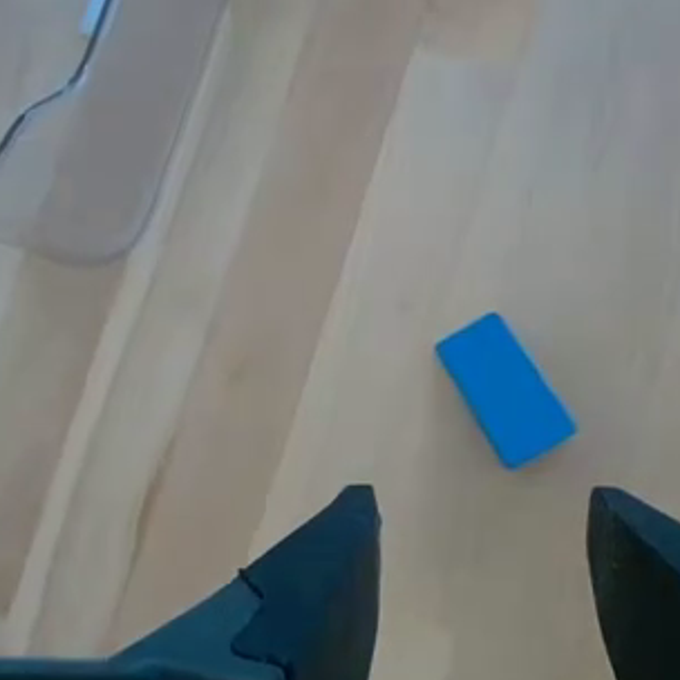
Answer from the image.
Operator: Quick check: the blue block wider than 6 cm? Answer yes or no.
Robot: No
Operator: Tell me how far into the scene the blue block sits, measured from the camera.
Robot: Approximately 29.8 cm
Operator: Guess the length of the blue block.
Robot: Approximately 6.6 cm
